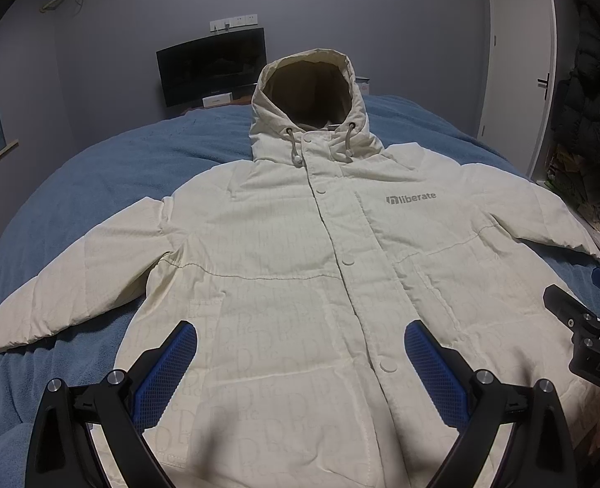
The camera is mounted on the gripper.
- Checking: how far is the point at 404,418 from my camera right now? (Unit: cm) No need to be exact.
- 14 centimetres.
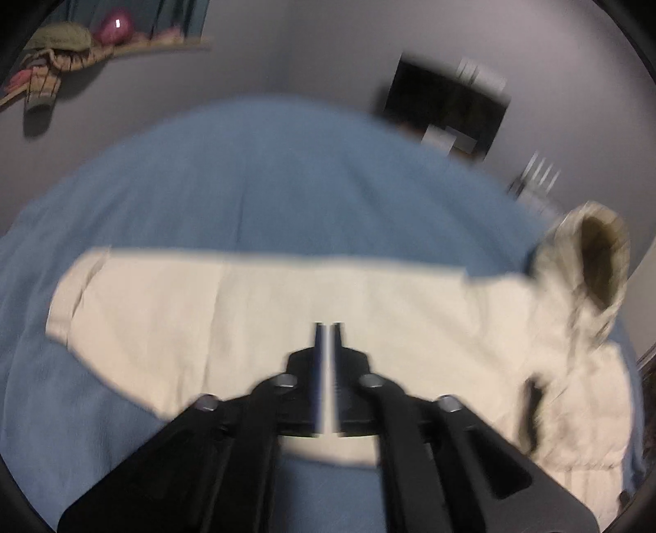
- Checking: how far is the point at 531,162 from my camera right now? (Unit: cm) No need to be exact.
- 116 centimetres.
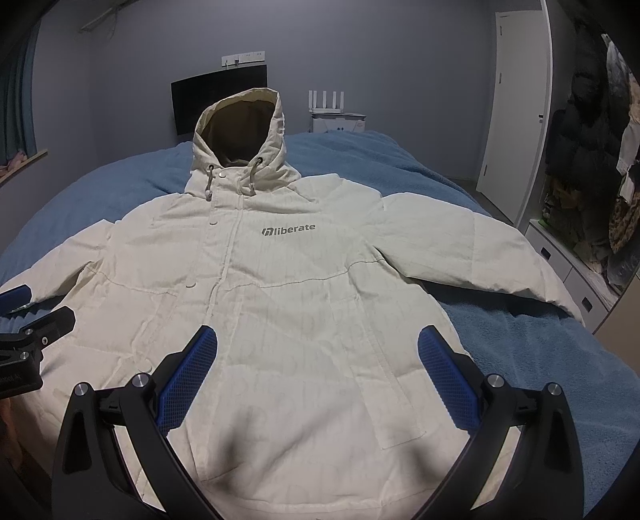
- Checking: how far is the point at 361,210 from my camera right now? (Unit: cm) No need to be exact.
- 41 centimetres.
